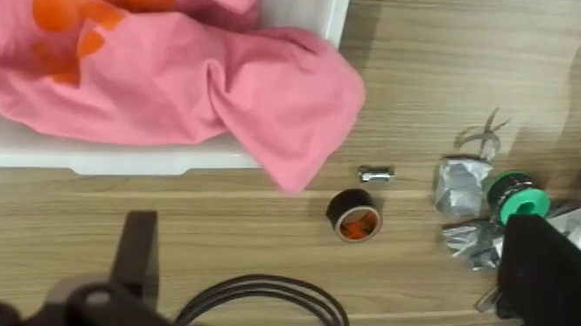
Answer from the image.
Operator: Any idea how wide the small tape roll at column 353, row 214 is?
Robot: 4.6 cm wide.
